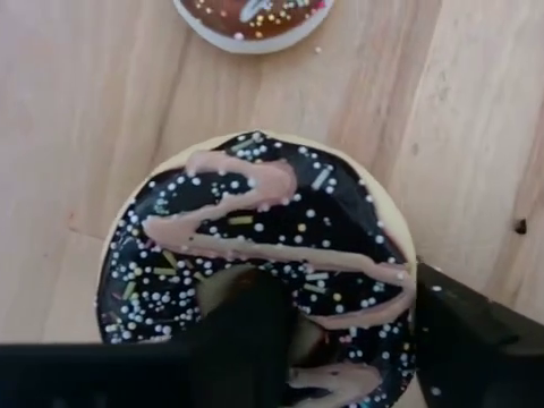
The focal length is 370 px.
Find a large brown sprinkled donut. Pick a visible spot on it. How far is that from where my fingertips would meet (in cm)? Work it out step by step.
Where the fingertips would meet: pixel (344, 268), depth ≈ 10.9 cm
Large brown sprinkled donut: pixel (260, 200), depth ≈ 7.6 cm
Ahead = object depth − fingertip depth = 7.6 − 10.9 = -3.3 cm
Right of the fingertips ≈ -2.1 cm
Down from the fingertips ≈ -2.0 cm
Total distance = √(ahead² + right² + down²) = √((-3.3)² + (-2.1)² + (-2.0)²) = 4.4 cm
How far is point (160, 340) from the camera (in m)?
0.08
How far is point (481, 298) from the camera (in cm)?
7.6
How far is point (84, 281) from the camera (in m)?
0.11
